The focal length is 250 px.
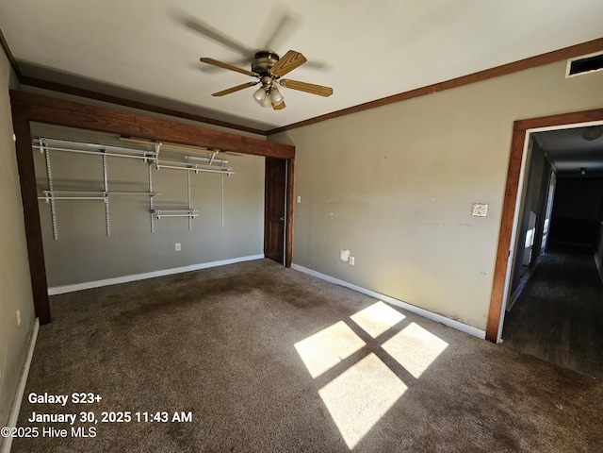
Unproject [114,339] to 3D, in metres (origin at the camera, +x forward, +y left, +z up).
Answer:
(2.37, 1.75, -1.06)

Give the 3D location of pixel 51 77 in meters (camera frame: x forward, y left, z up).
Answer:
(2.80, 2.77, 1.65)

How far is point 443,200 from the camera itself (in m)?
2.77

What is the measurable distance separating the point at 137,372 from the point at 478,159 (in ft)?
11.7

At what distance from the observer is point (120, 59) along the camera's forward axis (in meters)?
2.38

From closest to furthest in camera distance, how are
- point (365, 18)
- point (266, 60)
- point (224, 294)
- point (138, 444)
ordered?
point (138, 444) → point (365, 18) → point (266, 60) → point (224, 294)

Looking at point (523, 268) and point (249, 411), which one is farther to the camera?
point (523, 268)

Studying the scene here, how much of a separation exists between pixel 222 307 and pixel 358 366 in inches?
69.6

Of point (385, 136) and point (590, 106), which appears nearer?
point (590, 106)

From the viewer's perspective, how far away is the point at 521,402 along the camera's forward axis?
176cm

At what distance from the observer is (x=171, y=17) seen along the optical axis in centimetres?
178

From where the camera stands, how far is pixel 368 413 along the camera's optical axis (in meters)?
1.65

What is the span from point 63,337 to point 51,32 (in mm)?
2596

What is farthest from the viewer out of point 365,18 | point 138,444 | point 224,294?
point 224,294

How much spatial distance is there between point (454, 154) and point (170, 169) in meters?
3.97

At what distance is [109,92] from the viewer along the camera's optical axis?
3164 mm

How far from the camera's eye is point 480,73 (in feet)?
7.88

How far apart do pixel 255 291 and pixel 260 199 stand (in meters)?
2.21

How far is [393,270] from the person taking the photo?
326 centimetres

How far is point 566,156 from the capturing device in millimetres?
4824

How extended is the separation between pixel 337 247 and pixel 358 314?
1.18 meters

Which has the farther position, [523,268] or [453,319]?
[523,268]

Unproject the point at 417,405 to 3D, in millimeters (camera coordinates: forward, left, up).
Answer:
(1729, -798, -1224)
